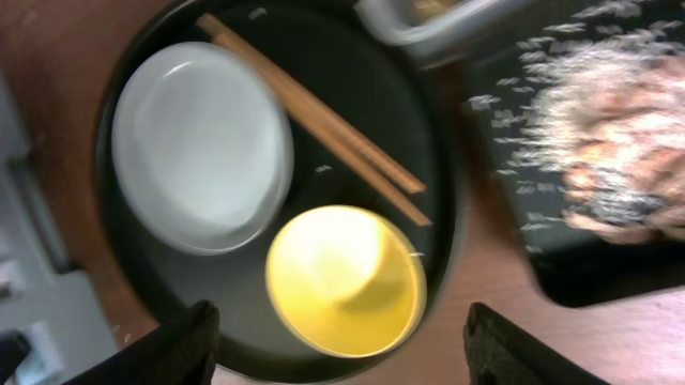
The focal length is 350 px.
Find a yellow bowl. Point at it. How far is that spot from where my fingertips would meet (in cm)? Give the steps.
Where the fingertips would meet: pixel (338, 319), depth ≈ 9.5 cm
Yellow bowl: pixel (346, 279), depth ≈ 30.7 cm
Ahead = object depth - fingertip depth = 30.7 - 9.5 = 21.2 cm
Right of the fingertips ≈ 0.6 cm
Down from the fingertips ≈ 4.3 cm
Total distance = sqrt(ahead^2 + right^2 + down^2) = sqrt(21.2^2 + 0.6^2 + 4.3^2) = 21.6 cm
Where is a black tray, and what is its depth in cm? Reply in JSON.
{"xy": [307, 32], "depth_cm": 28.2}
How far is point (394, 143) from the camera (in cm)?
27.6
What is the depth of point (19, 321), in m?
0.351
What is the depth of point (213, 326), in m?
0.094
